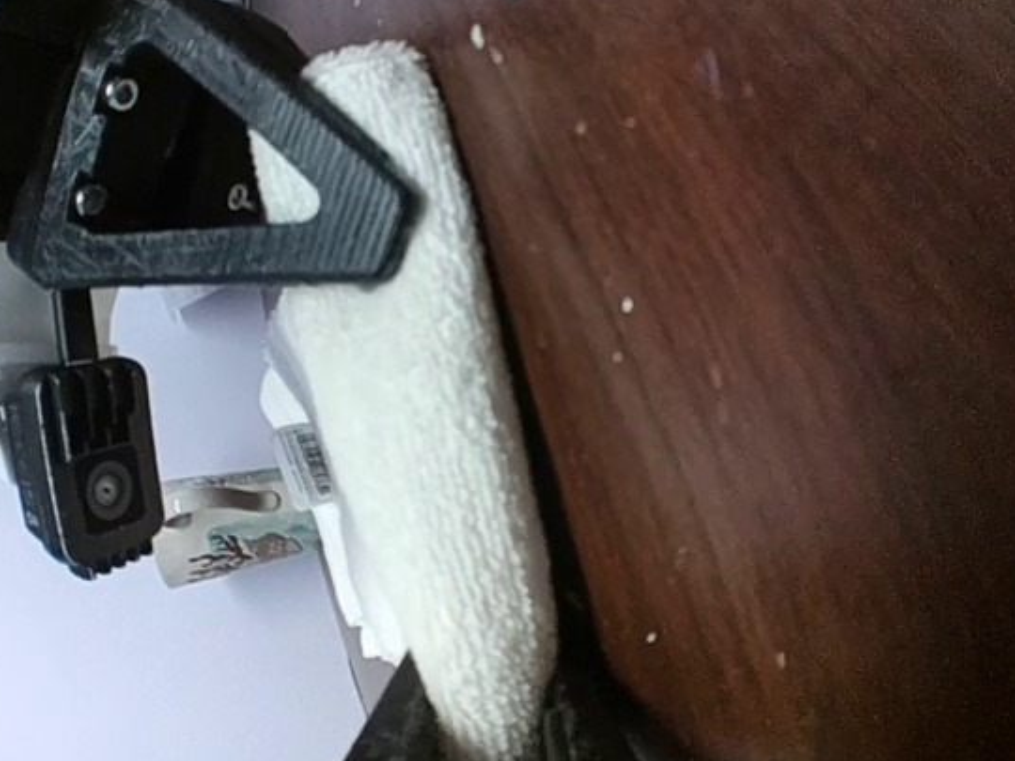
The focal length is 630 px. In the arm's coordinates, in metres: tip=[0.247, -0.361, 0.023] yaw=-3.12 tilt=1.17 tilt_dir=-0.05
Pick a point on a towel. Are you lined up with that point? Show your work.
Towel: pixel (399, 357)
Spot straight below the gripper: (556, 650)
Gap right in the picture ≈ -0.016 m
Gap up in the picture ≈ 0.050 m
Picture right, in the arm's axes = (cos(yaw), sin(yaw)) = (cos(-3.12), sin(-3.12)) = (-1.000, -0.022)
Picture up, in the arm's axes = (-sin(yaw), cos(yaw)) = (0.022, -1.000)
Move = gap right * picture right + gap up * picture up = -0.016 * (-1.000, -0.022) + 0.050 * (0.022, -1.000) = (0.017, -0.050) m
Goal = tip + move = (0.247, -0.361) + (0.017, -0.050) = (0.264, -0.411) m
Distance to move = sqrt(0.017^2 + (-0.050)^2) = 0.053 m
Lined up (within 0.02 m)? 0.053 >= 0.02, so no
